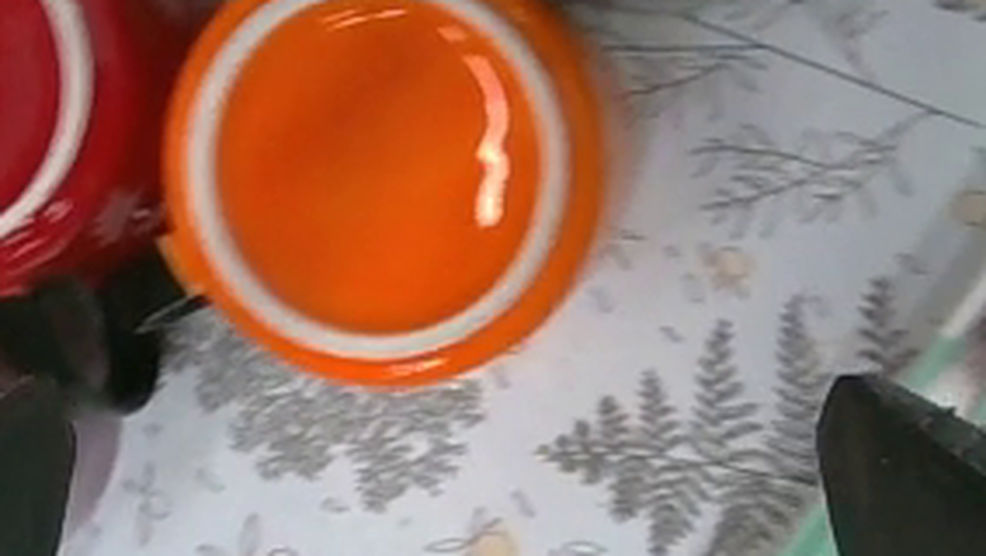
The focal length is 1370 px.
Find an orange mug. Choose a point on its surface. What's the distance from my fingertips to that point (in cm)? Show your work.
Where the fingertips would meet: at (434, 418), depth ≈ 14.9 cm
Orange mug: at (387, 158), depth ≈ 24.5 cm
Ahead = object depth - fingertip depth = 24.5 - 14.9 = 9.6 cm
Right of the fingertips ≈ -1.0 cm
Down from the fingertips ≈ -3.4 cm
Total distance = sqrt(ahead^2 + right^2 + down^2) = sqrt(9.6^2 + (-1.0)^2 + (-3.4)^2) = 10.2 cm
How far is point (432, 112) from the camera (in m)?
0.242
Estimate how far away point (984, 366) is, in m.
0.308
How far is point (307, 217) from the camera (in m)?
0.248
